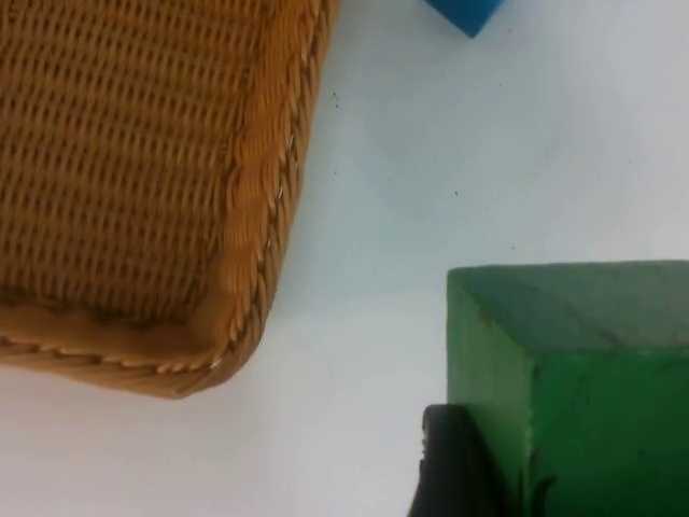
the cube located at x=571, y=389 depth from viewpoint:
8 cm
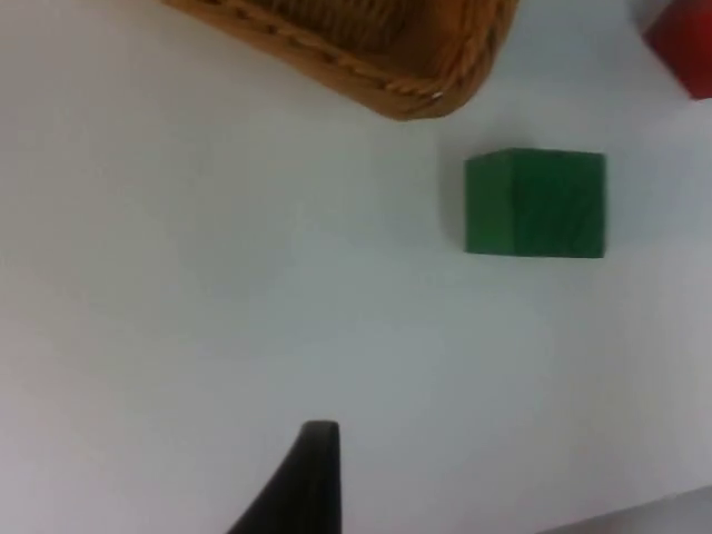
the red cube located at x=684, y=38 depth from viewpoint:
35 cm
